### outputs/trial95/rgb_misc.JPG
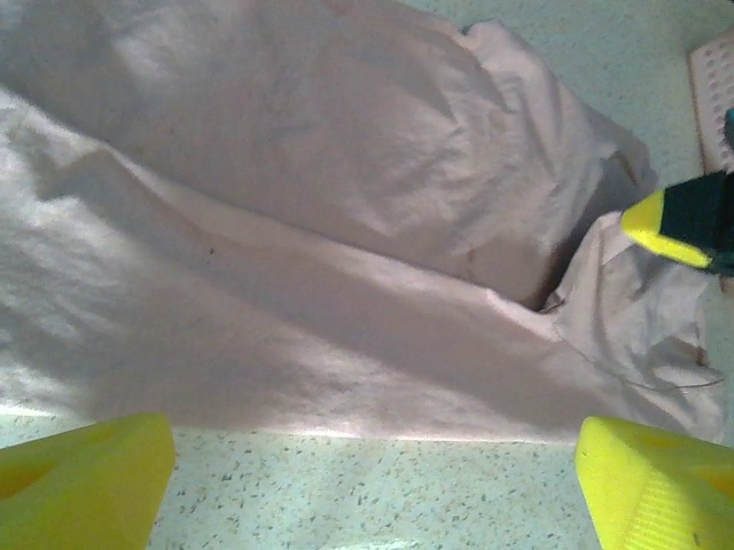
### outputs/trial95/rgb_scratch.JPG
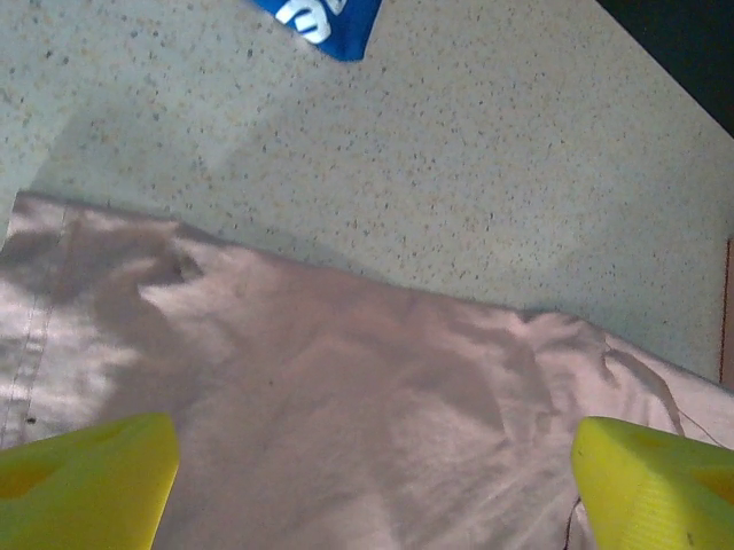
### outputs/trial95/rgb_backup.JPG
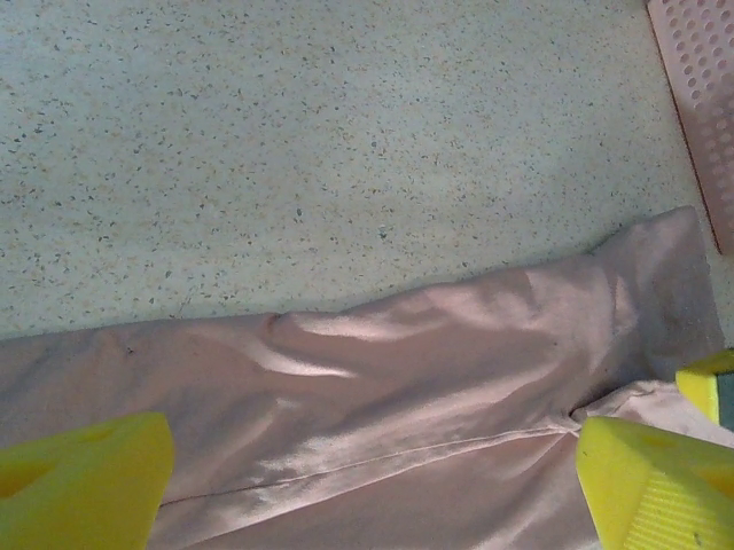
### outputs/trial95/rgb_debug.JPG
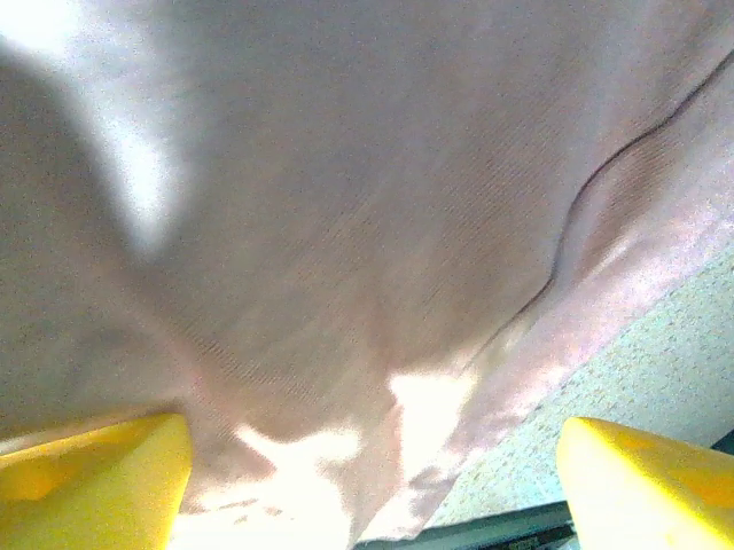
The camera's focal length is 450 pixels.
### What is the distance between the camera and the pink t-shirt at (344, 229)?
about 3.4 inches

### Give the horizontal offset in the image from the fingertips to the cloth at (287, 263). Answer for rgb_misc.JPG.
left by 2.2 inches

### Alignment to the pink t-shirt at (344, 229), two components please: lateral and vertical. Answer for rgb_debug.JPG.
left by 0.2 inches and up by 1.6 inches

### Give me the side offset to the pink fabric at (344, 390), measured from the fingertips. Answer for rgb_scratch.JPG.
left by 0.7 inches

